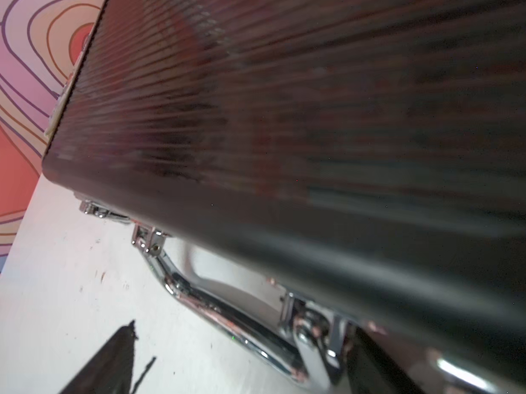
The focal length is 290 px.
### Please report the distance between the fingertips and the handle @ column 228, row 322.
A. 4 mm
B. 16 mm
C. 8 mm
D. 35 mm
D

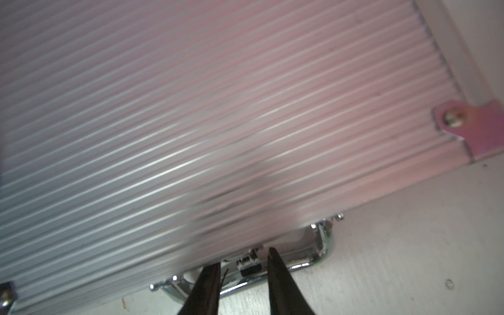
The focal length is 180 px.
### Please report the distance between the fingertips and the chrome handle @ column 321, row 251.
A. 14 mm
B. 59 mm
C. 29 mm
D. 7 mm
B

